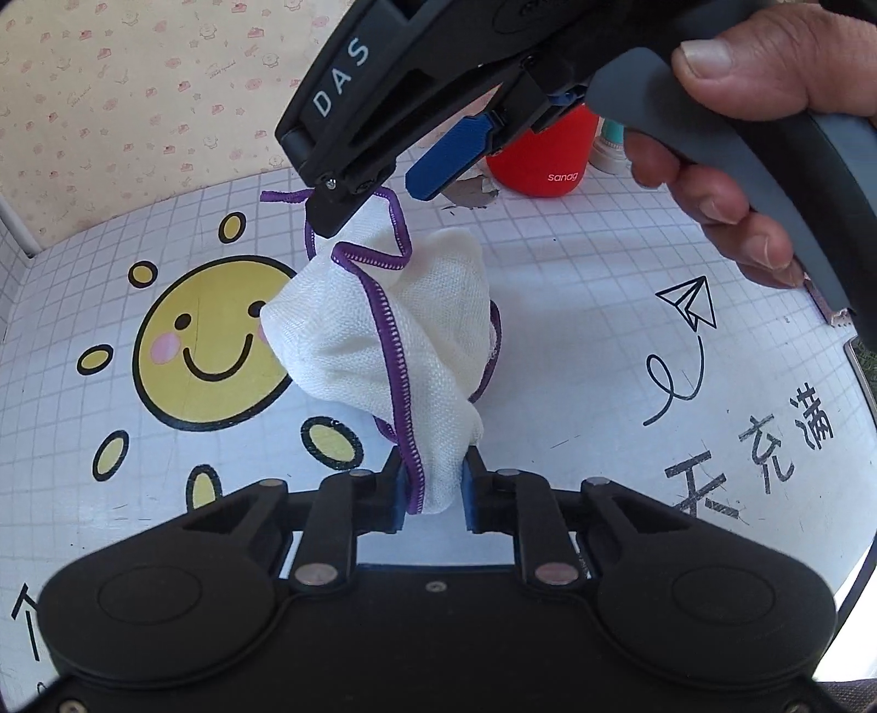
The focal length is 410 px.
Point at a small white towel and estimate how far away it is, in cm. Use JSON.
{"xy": [351, 340], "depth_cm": 14.0}
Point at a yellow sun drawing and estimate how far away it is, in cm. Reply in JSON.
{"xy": [203, 340], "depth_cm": 20.2}
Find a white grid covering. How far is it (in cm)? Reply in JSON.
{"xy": [548, 329], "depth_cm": 21.9}
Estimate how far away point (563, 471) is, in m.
0.18
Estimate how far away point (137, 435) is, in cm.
17.1
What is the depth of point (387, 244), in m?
0.16
